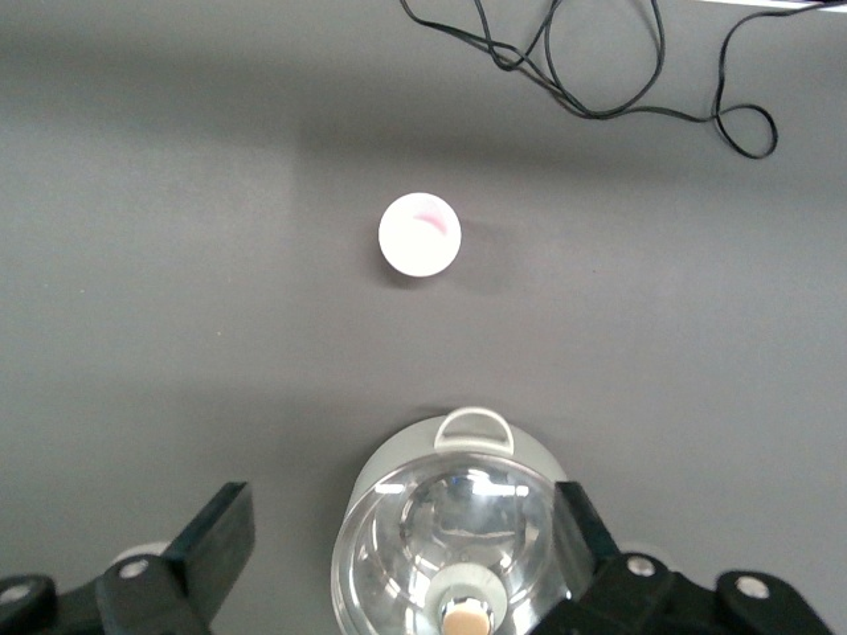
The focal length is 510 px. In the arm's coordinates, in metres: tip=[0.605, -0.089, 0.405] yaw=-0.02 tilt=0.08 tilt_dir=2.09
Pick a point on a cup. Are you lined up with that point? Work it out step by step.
Cup: at (420, 236)
Where the gripper would land: (429, 355)
Gap right in the picture ≈ -0.008 m
Gap up in the picture ≈ 0.130 m
Picture right, in the arm's axes = (cos(yaw), sin(yaw)) = (cos(-0.02), sin(-0.02)) = (1.000, -0.020)
Picture up, in the arm's axes = (-sin(yaw), cos(yaw)) = (0.020, 1.000)
Move = gap right × picture right + gap up × picture up = -0.008 × (1.000, -0.020) + 0.130 × (0.020, 1.000) = (-0.005, 0.130) m
Target = tip + move = (0.605, -0.089) + (-0.005, 0.130) = (0.600, 0.041) m
Distance to move = √((-0.005)² + 0.130²) = 0.130 m
Lined up (within 0.02 m)? 0.130 ≥ 0.02, so no
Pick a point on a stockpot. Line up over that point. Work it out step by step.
Stockpot: at (461, 543)
Where the gripper would land: (429, 355)
Gap right in the picture ≈ 0.033 m
Gap up in the picture ≈ -0.203 m
Picture right, in the arm's axes = (cos(yaw), sin(yaw)) = (cos(-0.02), sin(-0.02)) = (1.000, -0.020)
Picture up, in the arm's axes = (-sin(yaw), cos(yaw)) = (0.020, 1.000)
Move = gap right × picture right + gap up × picture up = 0.033 × (1.000, -0.020) + (-0.203) × (0.020, 1.000) = (0.029, -0.204) m
Target = tip + move = (0.605, -0.089) + (0.029, -0.204) = (0.634, -0.293) m
Distance to move = √(0.029² + (-0.204)²) = 0.206 m
Already lined up (within 0.02 m)? 0.206 ≥ 0.02, so no
